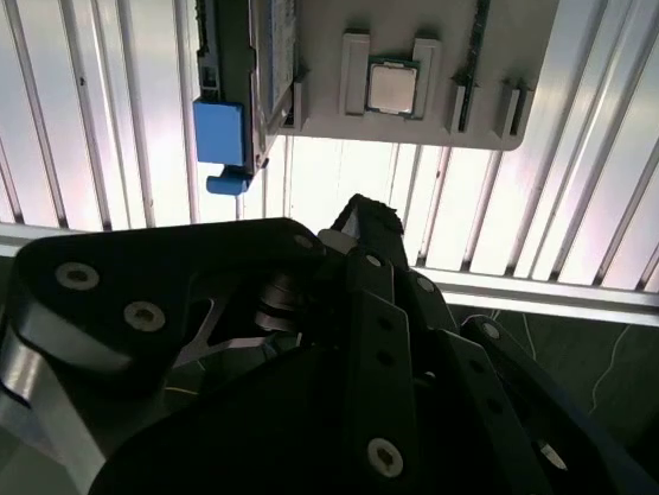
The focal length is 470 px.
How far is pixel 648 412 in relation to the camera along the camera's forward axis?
163.8 centimetres

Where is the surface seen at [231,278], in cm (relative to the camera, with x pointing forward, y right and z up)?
(9.7, -2.0, -0.6)

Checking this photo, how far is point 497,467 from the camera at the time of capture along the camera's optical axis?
69mm

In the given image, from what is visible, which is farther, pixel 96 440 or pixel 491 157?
pixel 491 157

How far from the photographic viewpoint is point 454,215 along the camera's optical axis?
0.392m

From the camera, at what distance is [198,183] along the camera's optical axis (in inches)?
15.52

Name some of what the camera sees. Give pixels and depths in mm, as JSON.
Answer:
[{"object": "disk", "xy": [274, 56], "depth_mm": 232}]

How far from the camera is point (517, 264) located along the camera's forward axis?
41.1cm

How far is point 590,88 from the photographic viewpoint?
33.2 centimetres

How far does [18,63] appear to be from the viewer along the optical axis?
1.157 feet

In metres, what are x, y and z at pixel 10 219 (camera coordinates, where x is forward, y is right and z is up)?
(0.423, -0.286, 0.025)

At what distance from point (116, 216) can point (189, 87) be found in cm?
13.8

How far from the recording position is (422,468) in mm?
64

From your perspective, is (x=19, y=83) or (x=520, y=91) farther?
(x=19, y=83)

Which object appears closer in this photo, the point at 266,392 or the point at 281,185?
the point at 266,392

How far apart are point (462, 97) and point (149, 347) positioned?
296 millimetres

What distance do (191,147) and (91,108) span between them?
8.1 cm
